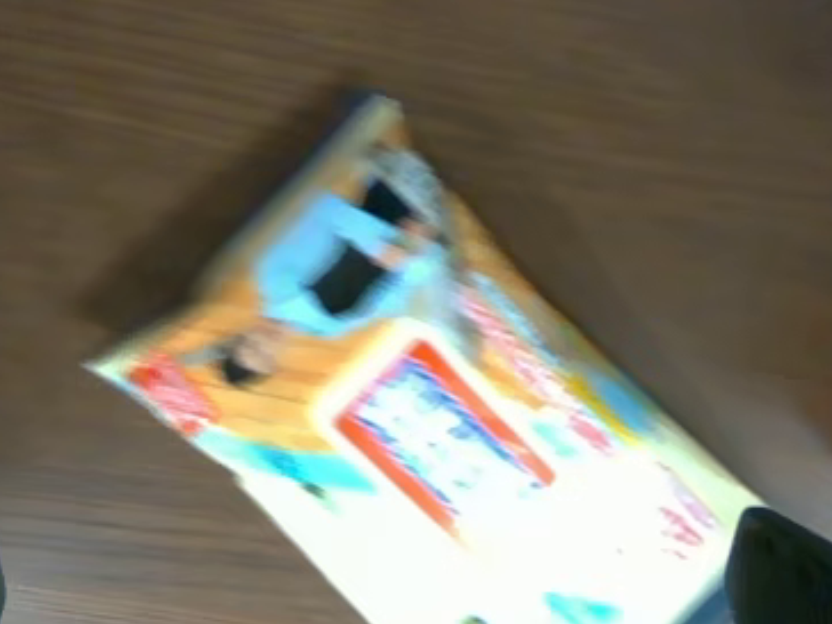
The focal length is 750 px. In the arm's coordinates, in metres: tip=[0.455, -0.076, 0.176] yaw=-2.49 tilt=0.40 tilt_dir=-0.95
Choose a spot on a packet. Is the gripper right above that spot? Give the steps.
Packet: at (476, 476)
Where the gripper would land: (361, 368)
Gap right in the picture ≈ 0.039 m
Gap up in the picture ≈ -0.038 m
Picture right, in the arm's axes = (cos(yaw), sin(yaw)) = (cos(-2.49), sin(-2.49)) = (-0.795, -0.606)
Picture up, in the arm's axes = (-sin(yaw), cos(yaw)) = (0.606, -0.795)
Move = gap right × picture right + gap up × picture up = 0.039 × (-0.795, -0.606) + (-0.038) × (0.606, -0.795) = (-0.054, 0.007) m
Goal = tip + move = (0.455, -0.076) + (-0.054, 0.007) = (0.401, -0.069) m
Distance to move = √((-0.054)² + 0.007²) = 0.054 m
Lined up (within 0.02 m)? 0.054 ≥ 0.02, so no
